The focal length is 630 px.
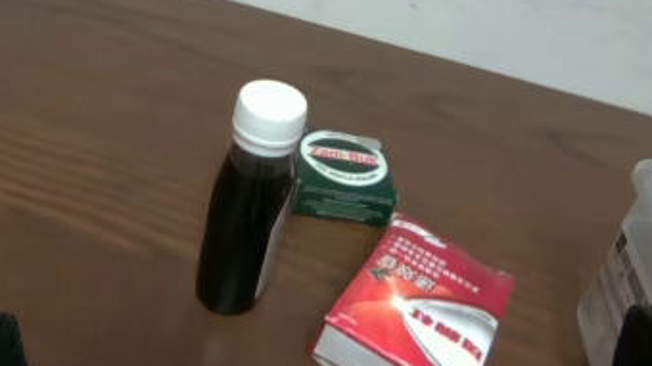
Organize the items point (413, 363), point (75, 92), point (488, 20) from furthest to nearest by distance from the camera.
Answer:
point (488, 20), point (75, 92), point (413, 363)

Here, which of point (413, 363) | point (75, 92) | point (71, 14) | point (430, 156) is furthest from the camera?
point (71, 14)

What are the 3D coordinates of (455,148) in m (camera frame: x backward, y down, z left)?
(-0.487, -0.028, -0.100)

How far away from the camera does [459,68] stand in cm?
61.0

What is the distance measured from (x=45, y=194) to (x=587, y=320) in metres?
0.307

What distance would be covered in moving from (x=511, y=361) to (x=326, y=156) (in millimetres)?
151

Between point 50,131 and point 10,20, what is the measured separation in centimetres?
15.8

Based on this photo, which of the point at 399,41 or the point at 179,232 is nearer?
the point at 179,232

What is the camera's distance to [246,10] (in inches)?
23.60

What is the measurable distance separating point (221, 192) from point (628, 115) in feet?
1.617

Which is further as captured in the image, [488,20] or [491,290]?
[488,20]

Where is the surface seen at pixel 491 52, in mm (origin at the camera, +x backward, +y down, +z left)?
(-607, -129, -162)

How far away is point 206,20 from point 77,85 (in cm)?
16.9

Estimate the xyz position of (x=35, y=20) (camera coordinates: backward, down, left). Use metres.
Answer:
(-0.490, -0.133, 0.238)

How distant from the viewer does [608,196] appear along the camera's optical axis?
486mm

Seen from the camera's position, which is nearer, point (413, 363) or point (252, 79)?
point (413, 363)

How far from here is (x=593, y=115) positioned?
597 millimetres

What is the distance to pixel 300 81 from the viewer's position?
0.512 metres

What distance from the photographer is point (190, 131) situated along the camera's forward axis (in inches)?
16.60

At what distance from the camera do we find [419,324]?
285mm

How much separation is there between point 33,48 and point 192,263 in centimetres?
24.3

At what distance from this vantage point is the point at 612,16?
0.571 m

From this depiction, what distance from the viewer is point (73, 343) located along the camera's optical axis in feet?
0.905
